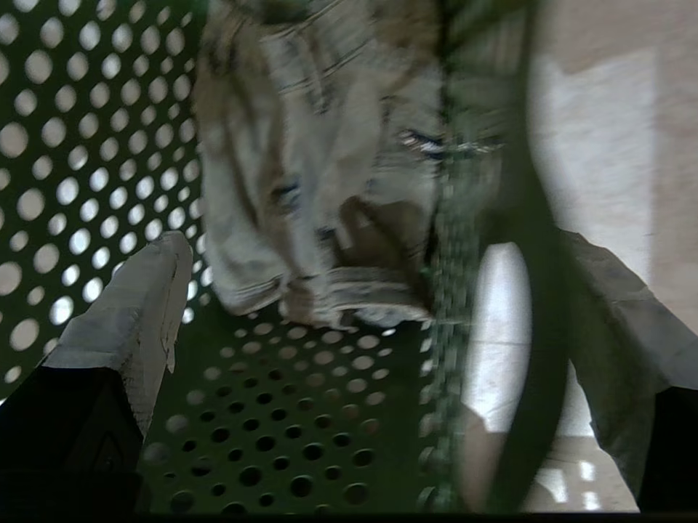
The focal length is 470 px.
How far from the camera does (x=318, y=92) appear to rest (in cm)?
35.3

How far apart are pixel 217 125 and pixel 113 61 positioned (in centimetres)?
10.2

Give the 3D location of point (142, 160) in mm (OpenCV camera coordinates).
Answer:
(-164, -80, 365)

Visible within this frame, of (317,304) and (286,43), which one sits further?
(317,304)

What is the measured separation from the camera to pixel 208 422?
1.239 feet

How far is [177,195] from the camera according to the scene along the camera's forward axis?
413 mm

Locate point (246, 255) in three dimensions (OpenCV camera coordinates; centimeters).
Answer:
(-9.8, -0.6, 44.4)

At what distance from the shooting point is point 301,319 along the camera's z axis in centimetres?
46.7

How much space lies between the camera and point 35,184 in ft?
0.907

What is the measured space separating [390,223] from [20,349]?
0.888 feet

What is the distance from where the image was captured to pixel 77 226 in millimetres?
312

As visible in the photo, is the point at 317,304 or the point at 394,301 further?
the point at 317,304

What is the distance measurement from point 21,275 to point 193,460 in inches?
7.02

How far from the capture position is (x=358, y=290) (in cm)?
31.4

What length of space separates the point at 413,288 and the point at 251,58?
238 mm

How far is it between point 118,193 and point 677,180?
17.58 inches

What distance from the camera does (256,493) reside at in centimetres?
32.7

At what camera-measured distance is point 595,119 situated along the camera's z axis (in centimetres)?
39.1

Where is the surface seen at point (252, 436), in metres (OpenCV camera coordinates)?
(-0.076, 0.139, 0.368)

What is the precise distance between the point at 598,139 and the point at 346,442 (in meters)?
0.321
